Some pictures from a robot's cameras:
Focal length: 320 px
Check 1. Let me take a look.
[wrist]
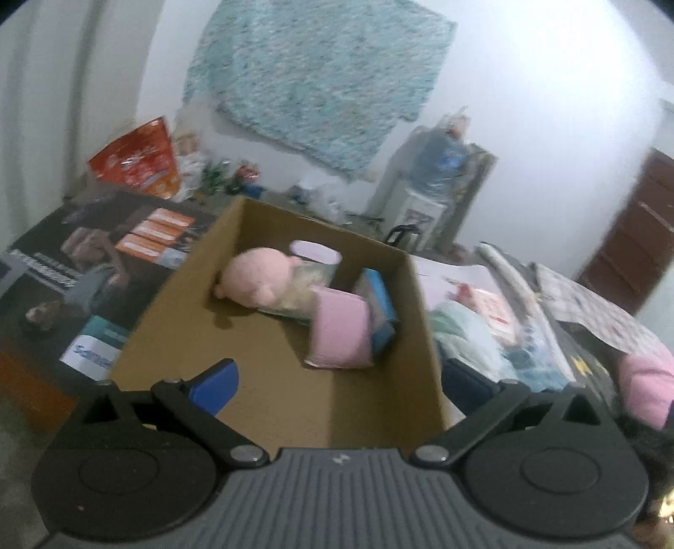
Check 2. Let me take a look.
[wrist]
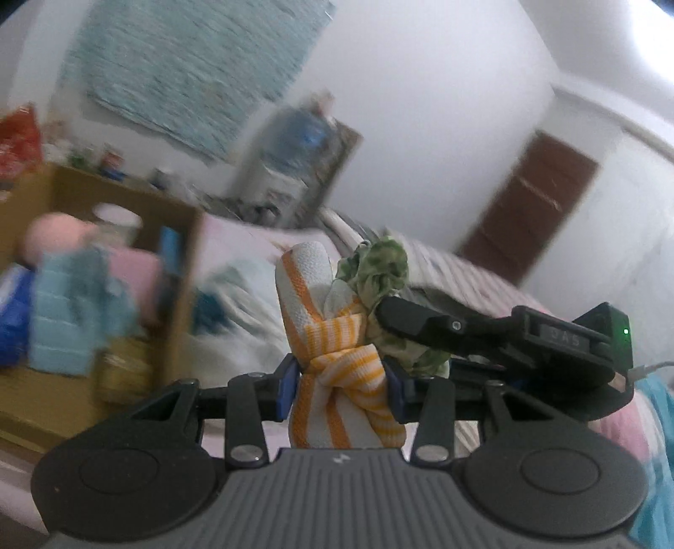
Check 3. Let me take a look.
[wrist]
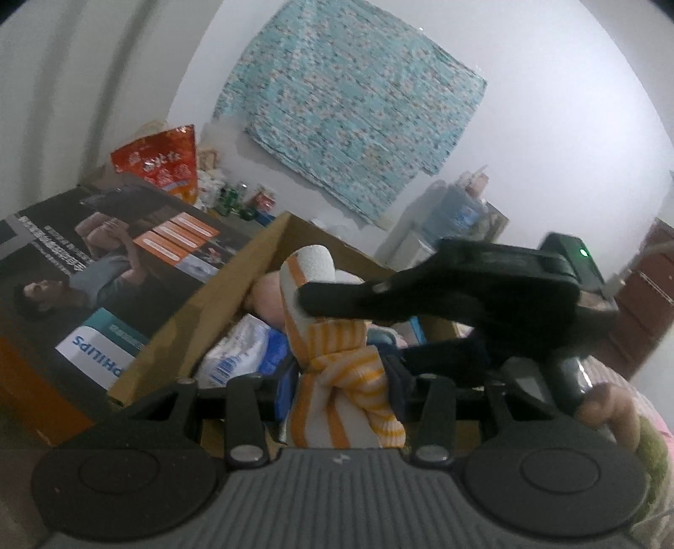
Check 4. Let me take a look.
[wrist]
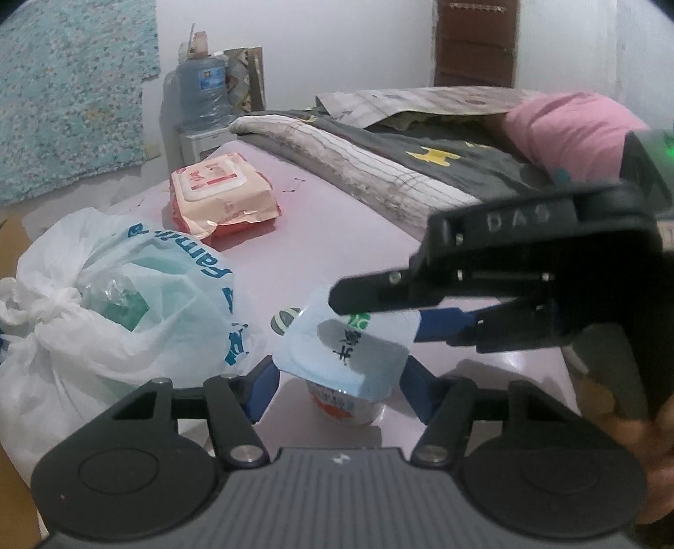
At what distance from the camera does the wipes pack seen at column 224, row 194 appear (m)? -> The wipes pack seen at column 224, row 194 sits about 0.316 meters away.
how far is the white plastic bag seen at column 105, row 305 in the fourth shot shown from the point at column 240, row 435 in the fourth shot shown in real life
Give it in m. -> Looks like 0.129 meters.
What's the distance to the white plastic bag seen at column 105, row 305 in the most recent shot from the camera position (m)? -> I'd estimate 0.137 meters.
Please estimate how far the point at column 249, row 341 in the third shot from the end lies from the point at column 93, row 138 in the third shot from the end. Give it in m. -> I get 1.795 meters.
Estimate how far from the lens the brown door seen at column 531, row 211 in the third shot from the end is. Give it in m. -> It's 2.384 meters away.
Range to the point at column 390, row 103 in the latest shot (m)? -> 0.555 meters from the camera.
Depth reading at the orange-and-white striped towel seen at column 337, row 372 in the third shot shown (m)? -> Looks like 0.118 meters.
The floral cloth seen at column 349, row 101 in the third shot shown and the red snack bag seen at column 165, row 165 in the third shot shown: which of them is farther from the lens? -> The floral cloth lies farther out.
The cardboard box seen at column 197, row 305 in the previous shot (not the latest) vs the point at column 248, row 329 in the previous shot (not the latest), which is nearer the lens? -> The cardboard box seen at column 197, row 305 in the previous shot (not the latest) is closer to the camera.
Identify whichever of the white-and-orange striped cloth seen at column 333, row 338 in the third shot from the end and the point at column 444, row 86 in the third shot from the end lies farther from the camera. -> I'd go with the point at column 444, row 86 in the third shot from the end.
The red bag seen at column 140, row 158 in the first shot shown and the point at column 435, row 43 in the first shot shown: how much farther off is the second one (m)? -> Estimated 0.249 meters.
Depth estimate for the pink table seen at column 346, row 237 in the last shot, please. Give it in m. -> 0.315 meters or so.
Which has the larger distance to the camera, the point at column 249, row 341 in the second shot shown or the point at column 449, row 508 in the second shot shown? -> The point at column 249, row 341 in the second shot shown.
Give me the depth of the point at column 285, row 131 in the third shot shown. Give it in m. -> 1.602 meters, roughly.
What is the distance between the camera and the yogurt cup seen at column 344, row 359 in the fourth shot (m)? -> About 0.122 meters.
